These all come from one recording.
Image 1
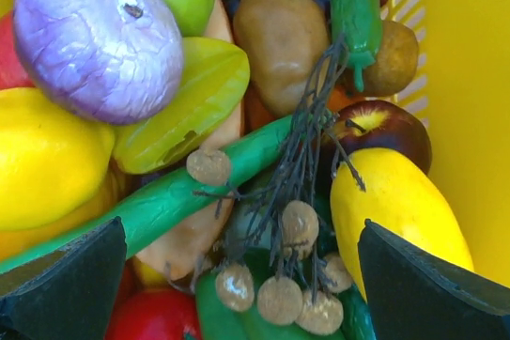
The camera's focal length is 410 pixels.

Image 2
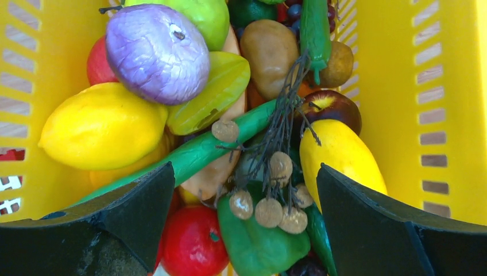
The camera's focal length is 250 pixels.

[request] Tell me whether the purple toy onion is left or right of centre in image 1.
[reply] Left
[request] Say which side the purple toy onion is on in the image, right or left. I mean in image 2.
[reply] Left
